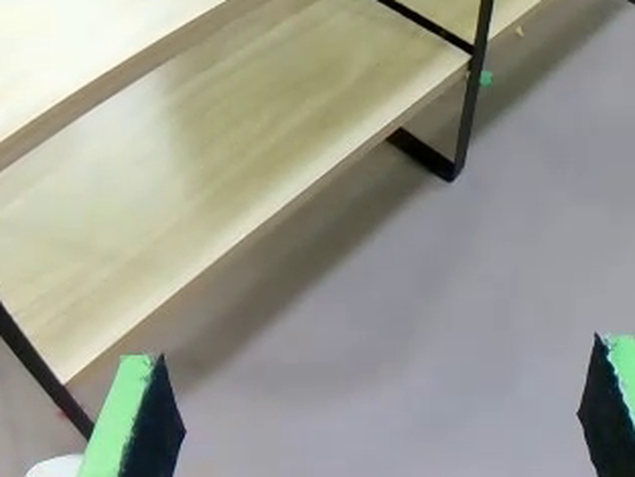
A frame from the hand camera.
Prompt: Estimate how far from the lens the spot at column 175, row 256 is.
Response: roughly 0.469 m

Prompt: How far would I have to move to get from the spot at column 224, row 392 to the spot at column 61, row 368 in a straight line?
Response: roughly 0.184 m

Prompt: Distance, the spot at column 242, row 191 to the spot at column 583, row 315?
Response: roughly 0.321 m

